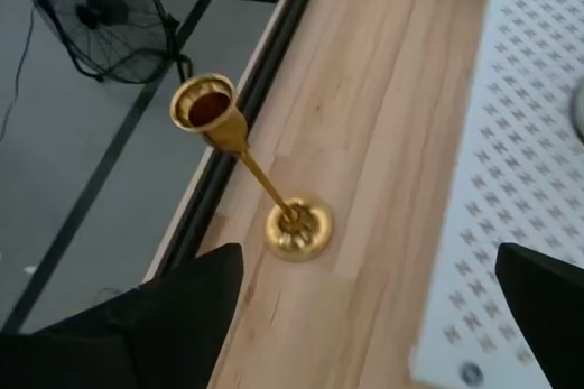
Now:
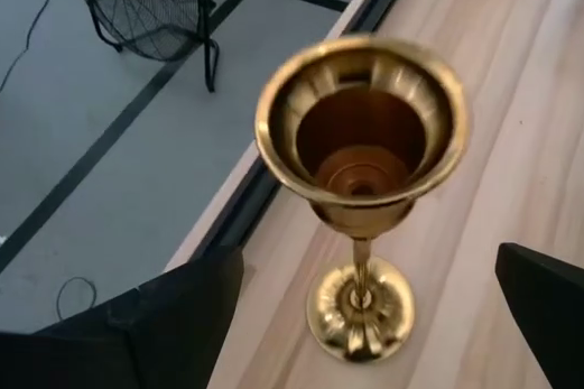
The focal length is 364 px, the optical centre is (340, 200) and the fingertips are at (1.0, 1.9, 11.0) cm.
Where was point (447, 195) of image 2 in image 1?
[351, 149]
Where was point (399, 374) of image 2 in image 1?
[328, 261]
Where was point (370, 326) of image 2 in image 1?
[302, 231]
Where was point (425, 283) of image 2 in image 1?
[339, 200]
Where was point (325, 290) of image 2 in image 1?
[272, 223]
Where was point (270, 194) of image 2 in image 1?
[228, 170]
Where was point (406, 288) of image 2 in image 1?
[324, 207]
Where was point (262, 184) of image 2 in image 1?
[221, 165]
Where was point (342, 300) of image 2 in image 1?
[281, 222]
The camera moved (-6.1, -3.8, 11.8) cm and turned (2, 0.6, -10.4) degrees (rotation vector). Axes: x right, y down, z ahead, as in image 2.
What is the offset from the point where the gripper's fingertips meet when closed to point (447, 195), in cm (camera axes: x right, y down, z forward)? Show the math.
In image 1: (351, 149)
Lens distortion: small
Corrected for the turn = (351, 149) rotated by (-2, -0.6, 10.4) degrees = (355, 164)
Disparity in x = 355 − 447 = -92 px
Pixels from centre = 355 − 340 = 15 px
Depth = (focal length × move right − pixels from centre × move ahead) / disparity = (364 × (-6.1) − 15 × 11.8) / (-92) = (-2220.4 − 177) / (-92) = -2397.4 / (-92) = 26.1 cm
Right of the camera = (x − centre x) × depth / focal length = (447 − 340) × 26.1 / 364 = 7.7 cm
Down from the camera = (y − centre y) × depth / focal length = (195 − 200) × 26.1 / 364 = -0.4 cm
From the fingertips = (right, down, depth) − fingertips = (7.7, -0.4, 26.1) − (1.0, 1.9, 11.0) = (6.7, -2.3, 15.1) cm
Would closing now pinch that exact spot? no
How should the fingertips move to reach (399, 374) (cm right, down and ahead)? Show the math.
In image 1: (328, 261)
Lens distortion: small
Corrected for the turn = (328, 261) rotated by (-2, -0.6, 10.4) degrees = (312, 271)
Disparity in y = 271 − 374 = -103 px
Pixels from centre = 271 − 200 = 71 px
Depth = (focal length × move down − pixels from centre × move ahead) / disparity = (364 × (-3.8) − 71 × 11.8) / (-103) = (-1383.2 − 837.8) / (-103) = -2221 / (-103) = 21.6 cm
Right of the camera ≈ 3.5 cm
Down from the camera ≈ 10.5 cm
From the fingertips = (right, down, depth) − fingertips = (3.5, 10.5, 21.6) − (1.0, 1.9, 11.0) = (2.5, 8.6, 10.6) cm
Would closing now pinch that exact spot? no
